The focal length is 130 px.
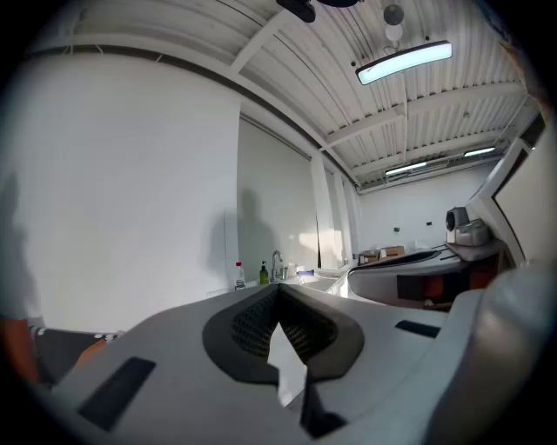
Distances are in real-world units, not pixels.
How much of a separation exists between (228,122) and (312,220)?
1762 millimetres

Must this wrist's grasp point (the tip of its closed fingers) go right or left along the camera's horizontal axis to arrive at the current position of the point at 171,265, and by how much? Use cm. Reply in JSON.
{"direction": "left", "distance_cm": 62.3}

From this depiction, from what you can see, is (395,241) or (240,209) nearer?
(240,209)

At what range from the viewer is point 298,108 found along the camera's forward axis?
1.608 metres

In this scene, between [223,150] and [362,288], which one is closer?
[362,288]

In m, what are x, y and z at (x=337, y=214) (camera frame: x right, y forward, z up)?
(1.359, 2.895, 0.175)

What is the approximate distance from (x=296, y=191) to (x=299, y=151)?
0.827 meters

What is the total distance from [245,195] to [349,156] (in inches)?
118.57

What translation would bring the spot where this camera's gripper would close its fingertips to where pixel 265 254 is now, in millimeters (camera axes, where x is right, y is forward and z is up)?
(-140, 1226, -285)

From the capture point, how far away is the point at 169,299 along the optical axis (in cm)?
56.2

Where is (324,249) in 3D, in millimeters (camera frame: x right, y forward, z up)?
(796, 2199, -493)

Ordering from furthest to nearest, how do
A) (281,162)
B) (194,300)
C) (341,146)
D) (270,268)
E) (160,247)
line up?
(341,146) → (281,162) → (270,268) → (194,300) → (160,247)

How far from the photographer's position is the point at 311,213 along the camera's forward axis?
2149 mm

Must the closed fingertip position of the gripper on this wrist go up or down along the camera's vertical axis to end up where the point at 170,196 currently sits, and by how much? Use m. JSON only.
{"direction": "up", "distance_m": 0.203}

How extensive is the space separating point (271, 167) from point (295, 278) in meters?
1.294

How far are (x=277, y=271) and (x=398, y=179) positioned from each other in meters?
5.170

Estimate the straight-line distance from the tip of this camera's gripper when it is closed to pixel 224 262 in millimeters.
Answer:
857

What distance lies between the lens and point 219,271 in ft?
2.655

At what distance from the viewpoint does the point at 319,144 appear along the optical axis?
2301 mm

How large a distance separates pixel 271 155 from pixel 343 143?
189.2cm

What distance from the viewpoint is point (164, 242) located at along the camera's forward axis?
1.981ft

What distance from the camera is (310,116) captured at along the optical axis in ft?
5.819

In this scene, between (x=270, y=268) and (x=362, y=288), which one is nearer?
(x=362, y=288)

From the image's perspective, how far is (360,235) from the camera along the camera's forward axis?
3.948 meters

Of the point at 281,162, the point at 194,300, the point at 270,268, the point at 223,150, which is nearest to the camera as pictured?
the point at 194,300

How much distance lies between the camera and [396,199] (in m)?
3.730

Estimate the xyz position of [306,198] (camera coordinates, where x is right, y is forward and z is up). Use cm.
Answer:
(46.0, 209.8, 37.9)
